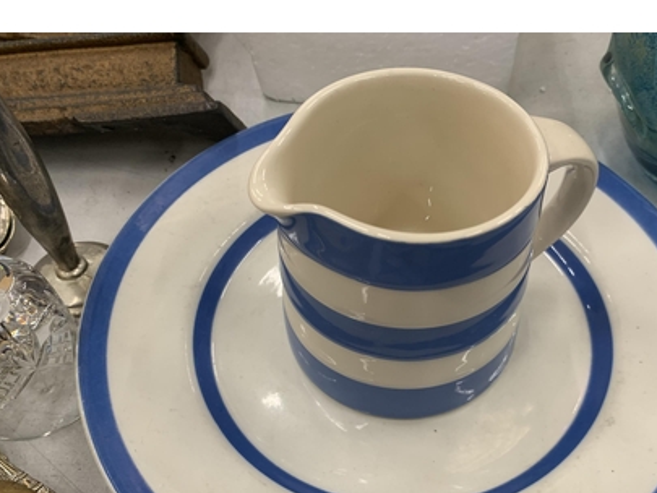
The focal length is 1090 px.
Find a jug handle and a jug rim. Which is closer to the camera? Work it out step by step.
Jug handle: pixel (570, 184), depth ≈ 42.9 cm
Jug rim: pixel (391, 232), depth ≈ 36.3 cm
Comparison: 36.3 < 42.9
Answer: jug rim
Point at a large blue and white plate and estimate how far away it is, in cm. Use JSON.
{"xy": [391, 479], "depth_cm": 42.8}
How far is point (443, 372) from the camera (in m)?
0.42
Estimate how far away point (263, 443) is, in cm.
43.7
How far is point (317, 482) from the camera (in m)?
0.43
